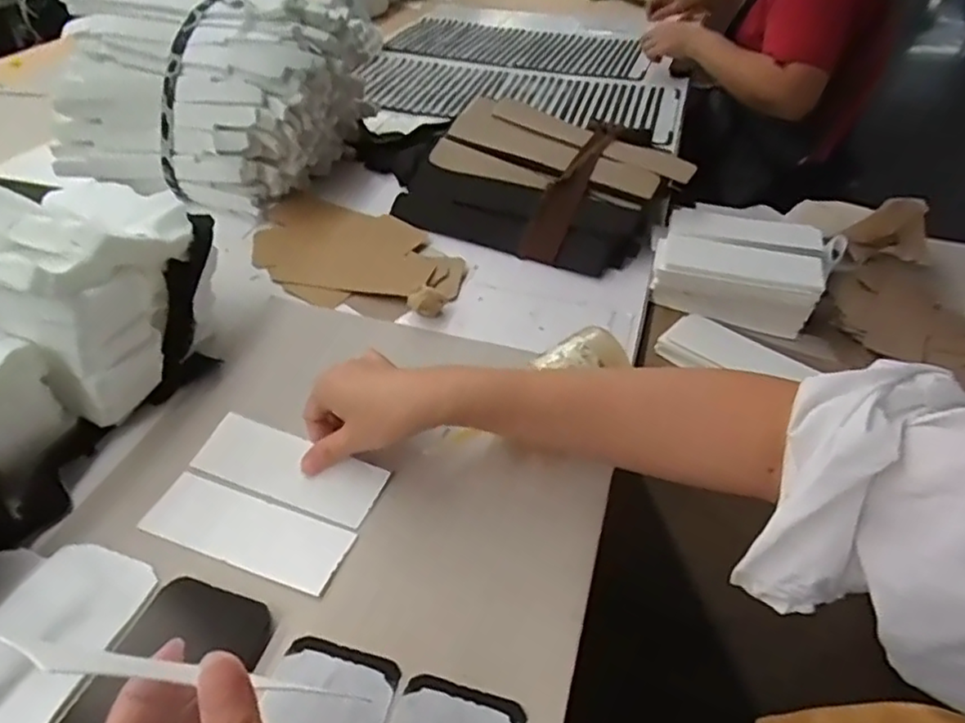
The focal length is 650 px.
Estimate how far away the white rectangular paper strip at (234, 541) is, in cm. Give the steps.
Endpoints: (157, 501), (337, 568)
Real span ≈ 13.5 cm
Span in pixels = √((337 − 157)² + (568 − 501)²) = 192 px
Depth = focal length × real span / span in pixels = 650 × 13.5 / 192 = 45.7 cm
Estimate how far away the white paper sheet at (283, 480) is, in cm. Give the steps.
Endpoints: (208, 438), (375, 501)
Real span ≈ 13.4 cm
Span in pixels = √((375 − 208)² + (501 − 438)²) = 178 px
Depth = focal length × real span / span in pixels = 650 × 13.4 / 178 = 48.9 cm
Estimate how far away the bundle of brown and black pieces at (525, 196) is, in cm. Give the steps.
Endpoints: (392, 212), (694, 168)
Real span ≈ 35.7 cm
Span in pixels = √((694 − 392)² + (212 − 168)²) = 305 px
Depth = focal length × real span / span in pixels = 650 × 35.7 / 305 = 76.1 cm
